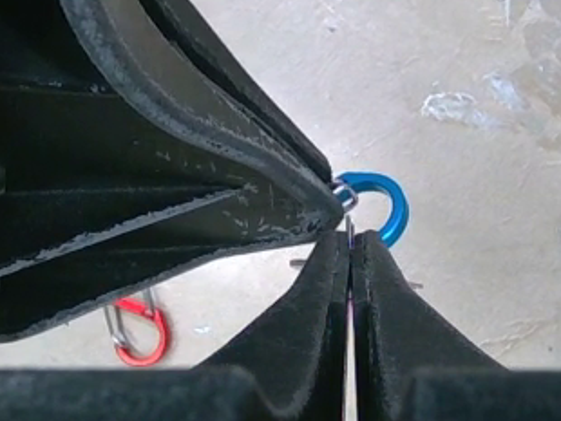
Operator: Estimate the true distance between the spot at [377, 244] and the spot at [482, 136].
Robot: The spot at [377, 244] and the spot at [482, 136] are 6.5 inches apart.
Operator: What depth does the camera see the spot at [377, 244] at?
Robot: The spot at [377, 244] sits 5.3 inches from the camera.
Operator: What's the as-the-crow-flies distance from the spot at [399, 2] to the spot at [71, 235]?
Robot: The distance of the spot at [399, 2] from the spot at [71, 235] is about 8.5 inches.
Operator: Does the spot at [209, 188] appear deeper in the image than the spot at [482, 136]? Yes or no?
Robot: no
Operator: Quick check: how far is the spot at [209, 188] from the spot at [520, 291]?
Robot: A string stretched from the spot at [209, 188] to the spot at [520, 291] would measure 6.9 inches.
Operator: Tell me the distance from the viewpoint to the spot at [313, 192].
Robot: The distance between the lens and the spot at [313, 192] is 5.8 inches.
